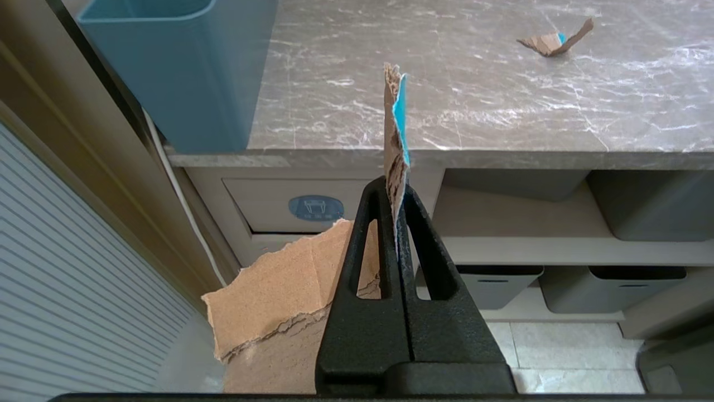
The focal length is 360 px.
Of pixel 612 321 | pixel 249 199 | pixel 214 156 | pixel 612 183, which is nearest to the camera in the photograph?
pixel 214 156

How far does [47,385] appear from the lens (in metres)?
0.432

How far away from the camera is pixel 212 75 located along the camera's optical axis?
0.369 m

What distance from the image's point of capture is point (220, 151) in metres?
0.468

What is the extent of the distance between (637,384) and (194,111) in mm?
1408

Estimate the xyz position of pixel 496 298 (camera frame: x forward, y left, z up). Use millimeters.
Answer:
(1104, -425, -281)

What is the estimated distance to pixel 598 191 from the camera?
0.935 meters

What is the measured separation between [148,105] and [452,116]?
380mm

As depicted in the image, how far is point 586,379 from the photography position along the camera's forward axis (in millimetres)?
1110

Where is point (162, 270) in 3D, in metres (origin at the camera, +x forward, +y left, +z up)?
(0.646, 0.348, -0.115)

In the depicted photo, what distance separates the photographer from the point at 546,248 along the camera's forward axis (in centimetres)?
87.3

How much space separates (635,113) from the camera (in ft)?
1.688

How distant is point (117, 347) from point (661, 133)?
2.769 ft

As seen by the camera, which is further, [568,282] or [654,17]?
[568,282]

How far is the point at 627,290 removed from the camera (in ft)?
3.263

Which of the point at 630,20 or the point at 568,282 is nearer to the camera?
the point at 630,20

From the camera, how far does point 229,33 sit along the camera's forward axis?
0.384 m

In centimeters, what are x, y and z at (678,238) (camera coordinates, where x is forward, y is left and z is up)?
(85.4, -76.5, -7.7)

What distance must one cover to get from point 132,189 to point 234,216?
189mm

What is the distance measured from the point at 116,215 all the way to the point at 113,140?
0.127m

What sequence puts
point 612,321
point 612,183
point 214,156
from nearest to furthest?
point 214,156
point 612,183
point 612,321

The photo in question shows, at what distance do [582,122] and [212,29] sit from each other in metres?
0.485

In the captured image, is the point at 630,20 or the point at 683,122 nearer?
the point at 683,122
